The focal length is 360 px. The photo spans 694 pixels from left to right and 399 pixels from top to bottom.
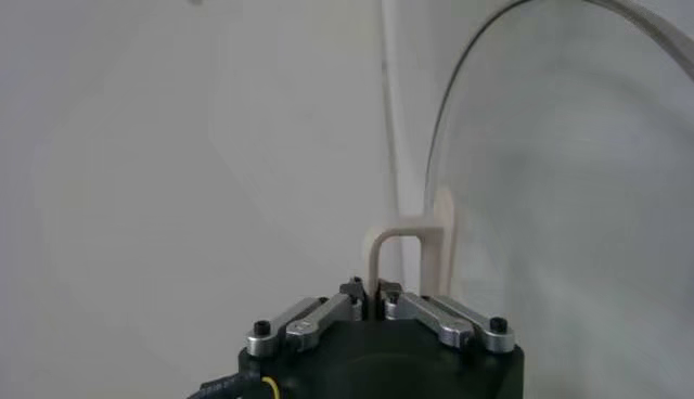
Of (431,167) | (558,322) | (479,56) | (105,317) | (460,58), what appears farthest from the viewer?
(105,317)

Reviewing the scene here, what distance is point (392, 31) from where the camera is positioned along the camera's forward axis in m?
0.441

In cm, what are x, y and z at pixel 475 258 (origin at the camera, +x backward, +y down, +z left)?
(-29.2, 4.6, -10.3)

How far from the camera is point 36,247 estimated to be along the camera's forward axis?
0.487 m

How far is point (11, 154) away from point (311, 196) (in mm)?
394

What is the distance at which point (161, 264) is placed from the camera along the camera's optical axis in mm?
514

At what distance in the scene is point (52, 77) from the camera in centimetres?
44.8

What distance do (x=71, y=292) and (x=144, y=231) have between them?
0.458 feet

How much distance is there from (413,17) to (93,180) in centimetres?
45.8

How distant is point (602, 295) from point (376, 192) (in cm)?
38.4

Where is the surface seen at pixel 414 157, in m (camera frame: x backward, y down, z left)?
(-0.421, -0.053, -0.076)

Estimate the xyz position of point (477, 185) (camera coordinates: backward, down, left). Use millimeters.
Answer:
(-268, -13, -96)

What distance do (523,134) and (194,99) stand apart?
424mm

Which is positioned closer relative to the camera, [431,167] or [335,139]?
[431,167]

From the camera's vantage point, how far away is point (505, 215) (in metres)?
0.235

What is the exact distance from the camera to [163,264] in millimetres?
514

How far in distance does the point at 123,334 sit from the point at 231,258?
20.0cm

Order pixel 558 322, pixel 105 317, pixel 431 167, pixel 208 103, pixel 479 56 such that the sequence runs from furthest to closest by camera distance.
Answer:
pixel 105 317 → pixel 208 103 → pixel 431 167 → pixel 479 56 → pixel 558 322

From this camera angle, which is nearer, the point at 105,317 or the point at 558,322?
the point at 558,322

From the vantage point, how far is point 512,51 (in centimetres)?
20.5

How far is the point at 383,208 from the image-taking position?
54.1 centimetres

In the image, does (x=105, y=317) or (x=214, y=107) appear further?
(x=105, y=317)

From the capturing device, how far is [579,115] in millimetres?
162
